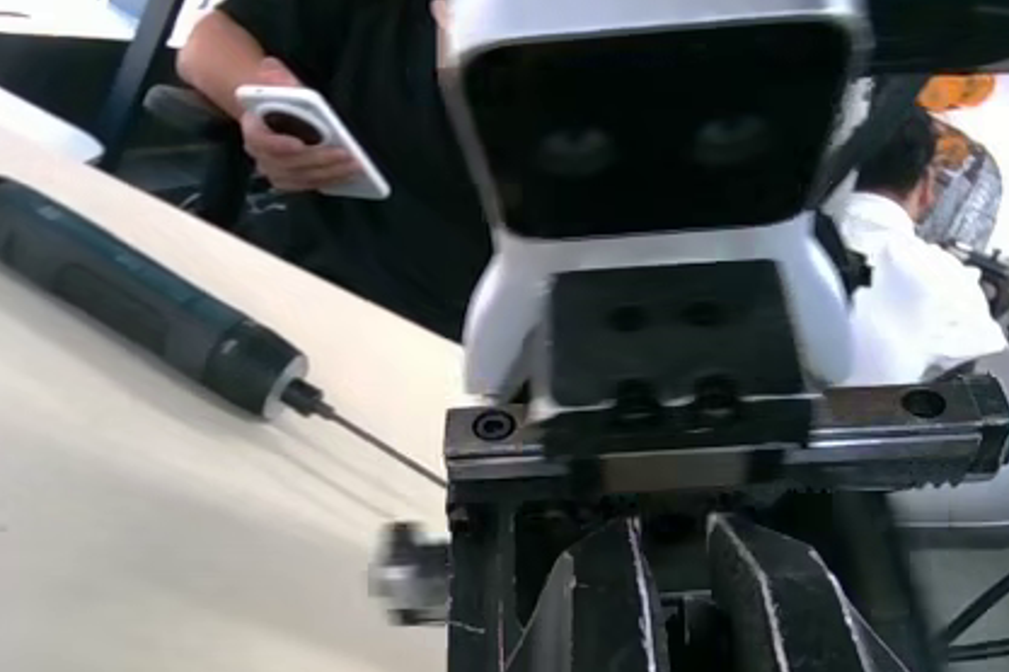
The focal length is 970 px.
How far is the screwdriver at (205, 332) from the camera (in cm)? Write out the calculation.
Actual size ~ 3.6 cm
Endpoints: (182, 371), (224, 303)
Size in the image = sqrt((224 - 182)**2 + (371 - 303)**2) = 80 px
Distance from the camera = focal length * actual size / size in the image = 970 * 3.6 / 80 = 43.6 cm
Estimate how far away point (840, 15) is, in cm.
9.4
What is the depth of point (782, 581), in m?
0.08
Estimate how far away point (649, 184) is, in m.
0.12
